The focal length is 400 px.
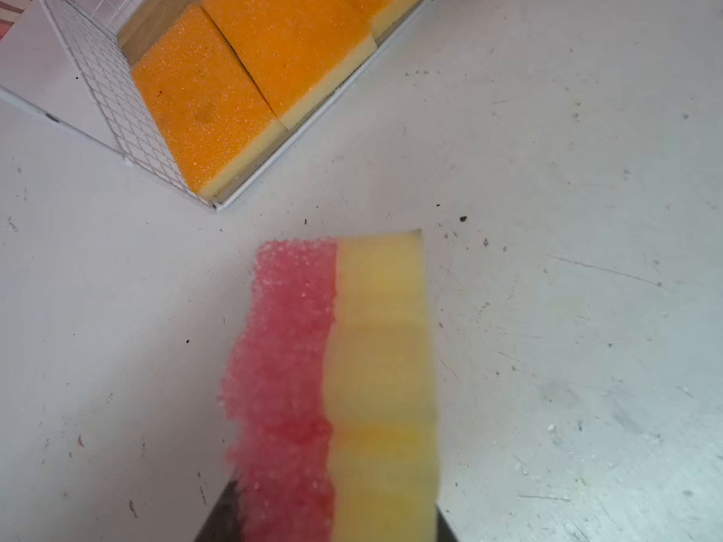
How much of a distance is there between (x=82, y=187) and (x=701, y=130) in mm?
408

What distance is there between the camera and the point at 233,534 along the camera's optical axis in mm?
70

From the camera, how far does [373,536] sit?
0.064m

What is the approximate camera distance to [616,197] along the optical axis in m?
0.204

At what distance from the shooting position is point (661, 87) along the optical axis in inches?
8.11

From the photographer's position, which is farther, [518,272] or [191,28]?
[191,28]

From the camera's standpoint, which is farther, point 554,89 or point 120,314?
point 120,314

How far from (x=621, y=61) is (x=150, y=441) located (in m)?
0.343

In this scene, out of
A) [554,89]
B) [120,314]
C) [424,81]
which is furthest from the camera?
[120,314]

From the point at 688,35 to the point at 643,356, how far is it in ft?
0.484

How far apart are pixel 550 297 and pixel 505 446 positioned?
70 millimetres

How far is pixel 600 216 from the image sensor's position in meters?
0.205

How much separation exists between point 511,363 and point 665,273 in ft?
0.251

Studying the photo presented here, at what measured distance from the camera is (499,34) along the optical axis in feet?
0.764

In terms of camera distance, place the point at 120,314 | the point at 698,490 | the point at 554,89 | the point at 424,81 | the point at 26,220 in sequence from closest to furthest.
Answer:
the point at 698,490 < the point at 554,89 < the point at 424,81 < the point at 120,314 < the point at 26,220

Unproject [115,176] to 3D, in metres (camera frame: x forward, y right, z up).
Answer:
(0.303, -0.201, 0.072)

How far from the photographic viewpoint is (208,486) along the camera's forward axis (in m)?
0.238

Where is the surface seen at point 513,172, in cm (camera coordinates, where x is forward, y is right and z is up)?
(21.9, 7.9, 4.9)

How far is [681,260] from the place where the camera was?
0.634 ft

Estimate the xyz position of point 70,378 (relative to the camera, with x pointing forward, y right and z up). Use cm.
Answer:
(28.2, -22.0, -7.6)

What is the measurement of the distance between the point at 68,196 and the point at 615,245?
15.36 inches

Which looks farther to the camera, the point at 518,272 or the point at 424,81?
the point at 424,81

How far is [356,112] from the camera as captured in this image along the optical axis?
0.250 meters
